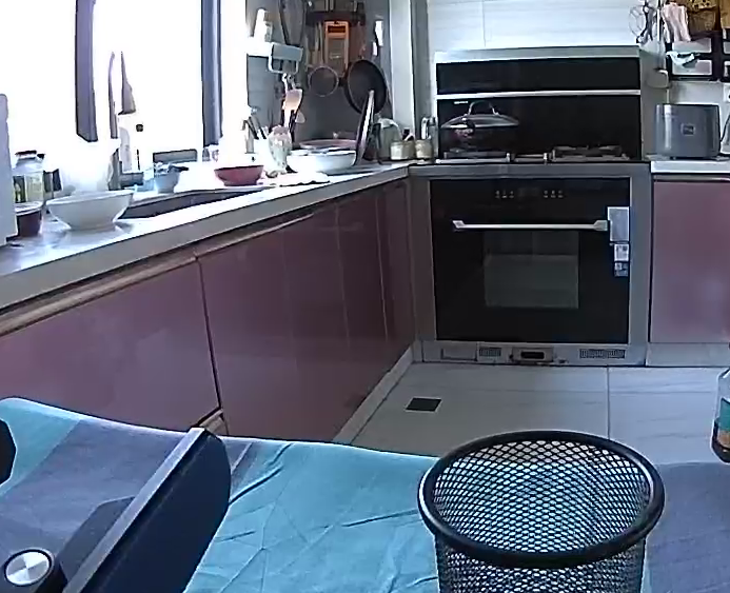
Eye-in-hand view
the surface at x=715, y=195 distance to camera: 2.0 metres
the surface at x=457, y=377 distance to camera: 2.4 metres
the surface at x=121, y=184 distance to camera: 1.6 metres
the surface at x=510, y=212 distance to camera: 2.3 metres
